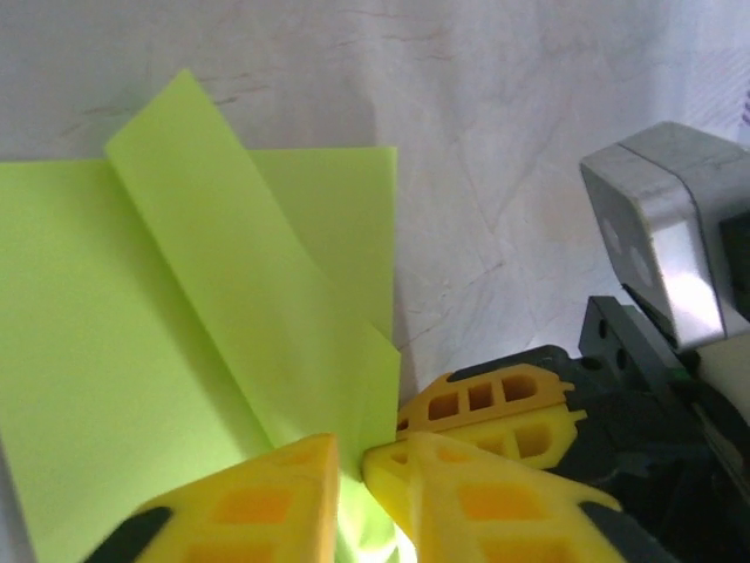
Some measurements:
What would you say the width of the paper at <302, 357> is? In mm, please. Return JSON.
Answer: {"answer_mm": 29}
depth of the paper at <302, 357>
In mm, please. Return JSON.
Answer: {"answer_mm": 117}
